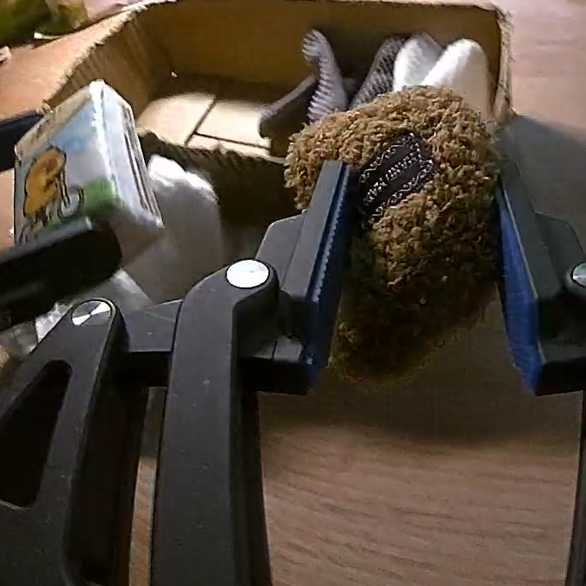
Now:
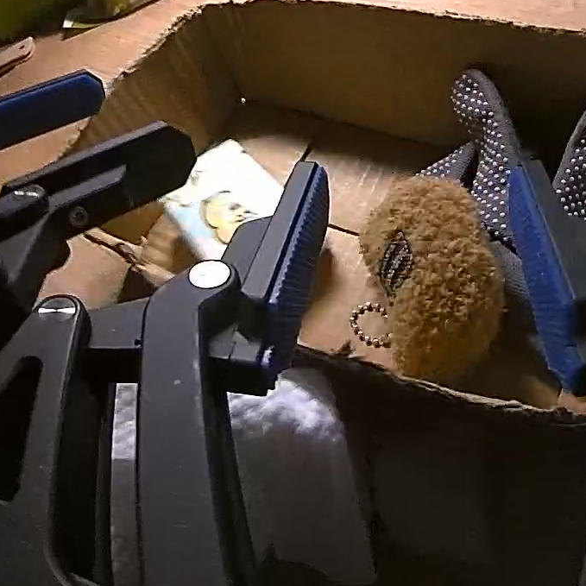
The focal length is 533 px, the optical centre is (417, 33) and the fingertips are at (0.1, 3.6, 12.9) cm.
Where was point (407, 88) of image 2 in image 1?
[275, 50]
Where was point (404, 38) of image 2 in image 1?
[272, 15]
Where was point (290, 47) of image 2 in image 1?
[202, 30]
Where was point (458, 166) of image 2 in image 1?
[302, 93]
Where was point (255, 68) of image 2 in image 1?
[180, 48]
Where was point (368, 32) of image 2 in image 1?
[250, 14]
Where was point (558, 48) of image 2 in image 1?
[364, 12]
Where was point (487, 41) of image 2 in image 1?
[321, 12]
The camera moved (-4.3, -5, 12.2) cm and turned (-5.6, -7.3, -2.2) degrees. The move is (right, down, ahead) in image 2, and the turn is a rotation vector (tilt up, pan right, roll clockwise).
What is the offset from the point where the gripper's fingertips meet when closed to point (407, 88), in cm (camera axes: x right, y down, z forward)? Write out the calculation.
Same point in image 1: (275, 50)
Lens distortion: small
Corrected for the turn = (275, 50) rotated by (5.6, 7.3, 2.2) degrees = (346, -6)
Shift in y = -6 - 88 = -94 px
Pixels from centre = -6 - 33 = -39 px
Depth = (focal length · move down - pixels from centre · move ahead) / shift = (533 · (-5) - (-39) · 12.2) / (-94) = (-2665 - (-475.8)) / (-94) = -2189.2 / (-94) = 23.3 cm
Right of the camera = (x - centre x) · depth / focal length = (407 - 417) · 23.3 / 533 = -0.4 cm
Down from the camera = (y - centre y) · depth / focal length = (88 - 33) · 23.3 / 533 = 2.4 cm
Offset = (right, down, depth) - fingertips = (-0.4, 2.4, 23.3) - (0.1, 3.6, 12.9) = (-0.5, -1.2, 10.4) cm
Between the fingers? no
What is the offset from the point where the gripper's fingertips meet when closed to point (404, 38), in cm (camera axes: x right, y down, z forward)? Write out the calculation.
Same point in image 1: (272, 15)
Lens distortion: small
Corrected for the turn = (272, 15) rotated by (5.6, 7.3, 2.2) degrees = (344, -41)
Shift in y = -41 - 38 = -79 px
Pixels from centre = -41 - 33 = -74 px
Depth = (focal length · move down - pixels from centre · move ahead) / shift = (533 · (-5) - (-74) · 12.2) / (-79) = (-2665 - (-902.8)) / (-79) = -1762.2 / (-79) = 22.3 cm
Right of the camera = (x - centre x) · depth / focal length = (404 - 417) · 22.3 / 533 = -0.5 cm
Down from the camera = (y - centre y) · depth / focal length = (38 - 33) · 22.3 / 533 = 0.2 cm
Offset = (right, down, depth) - fingertips = (-0.5, 0.2, 22.3) - (0.1, 3.6, 12.9) = (-0.6, -3.4, 9.4) cm
Between the fingers? no
